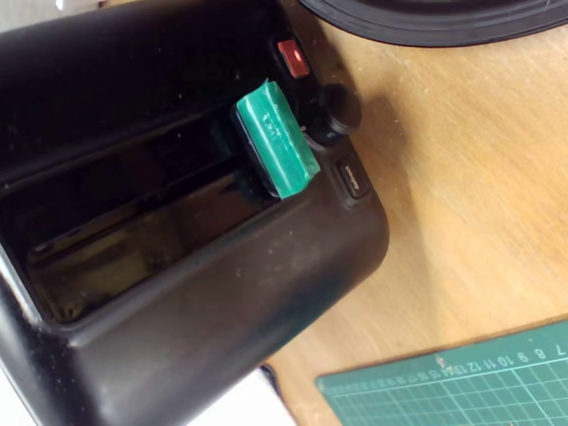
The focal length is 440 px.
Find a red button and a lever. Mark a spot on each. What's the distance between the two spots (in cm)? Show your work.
Red button: pixel (293, 58), depth ≈ 28.2 cm
Lever: pixel (278, 139), depth ≈ 23.5 cm
Difference in the image plane ≈ 6.2 cm
Depth difference = 28.2 - 23.5 = 4.7 cm
Distance = sqrt(difference in the image plane^2 + depth difference^2) = sqrt(6.2^2 + 4.7^2) = 7.8 cm
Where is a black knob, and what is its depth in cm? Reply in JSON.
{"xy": [337, 112], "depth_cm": 26.7}
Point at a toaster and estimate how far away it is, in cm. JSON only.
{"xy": [131, 236], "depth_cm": 20.1}
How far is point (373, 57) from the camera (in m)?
0.30
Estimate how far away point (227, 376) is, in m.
0.22
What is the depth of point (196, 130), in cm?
23.4
